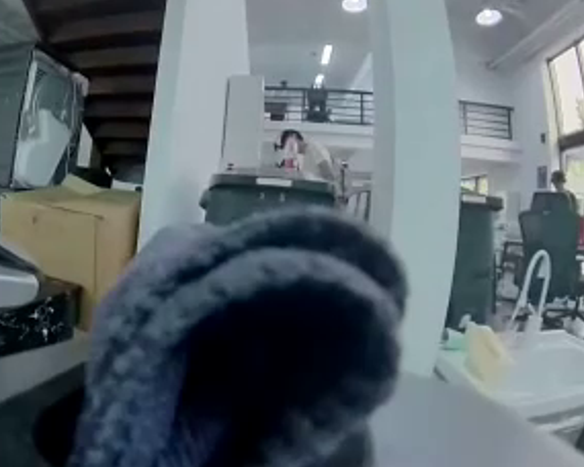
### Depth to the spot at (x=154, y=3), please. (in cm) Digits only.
152

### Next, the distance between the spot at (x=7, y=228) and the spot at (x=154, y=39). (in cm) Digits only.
166

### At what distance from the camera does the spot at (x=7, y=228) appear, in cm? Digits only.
84

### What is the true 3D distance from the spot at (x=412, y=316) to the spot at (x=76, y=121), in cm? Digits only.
197

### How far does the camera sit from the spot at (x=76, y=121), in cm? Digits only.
149

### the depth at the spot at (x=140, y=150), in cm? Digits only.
267

